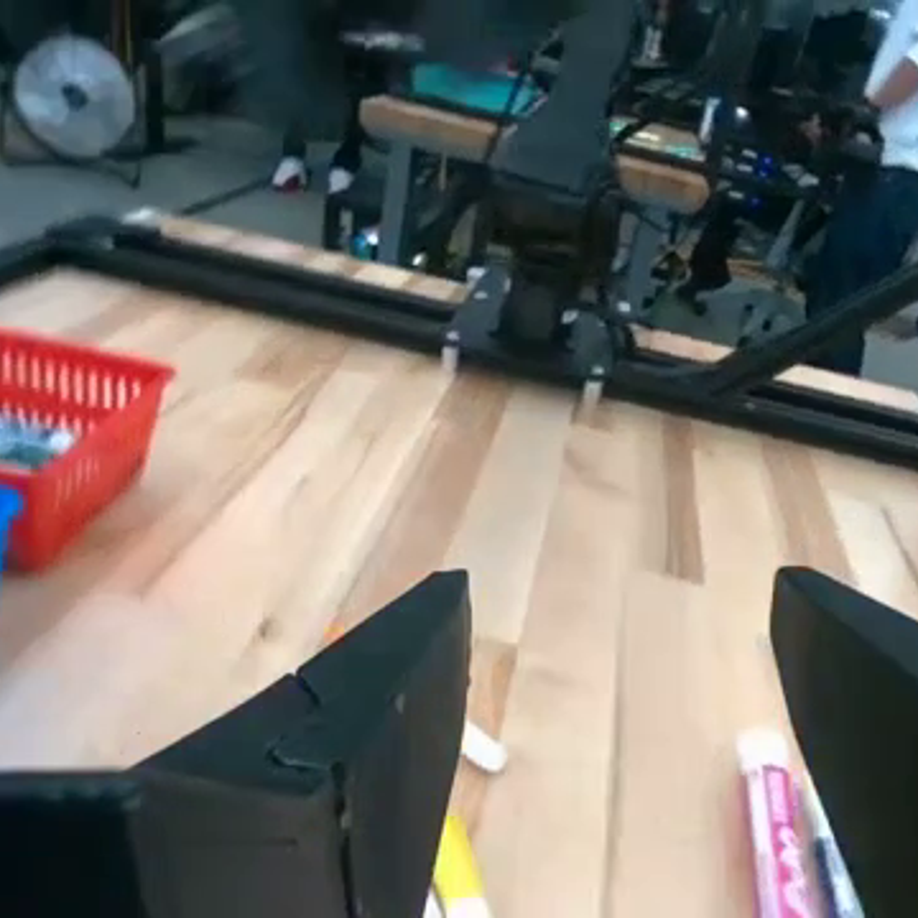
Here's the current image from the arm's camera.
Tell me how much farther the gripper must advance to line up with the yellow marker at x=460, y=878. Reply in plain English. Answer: Depth-wise, along the approach, the yellow marker at x=460, y=878 lies in front of the fingers by 9.2 centimeters.
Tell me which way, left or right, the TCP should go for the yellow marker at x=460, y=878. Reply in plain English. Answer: Relative to the gripper, the yellow marker at x=460, y=878 is on the left.
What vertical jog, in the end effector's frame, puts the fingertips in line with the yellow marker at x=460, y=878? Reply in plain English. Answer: The end-effector-frame vertical offset from the gripper line to the yellow marker at x=460, y=878 comes out to 14.4 centimeters down.
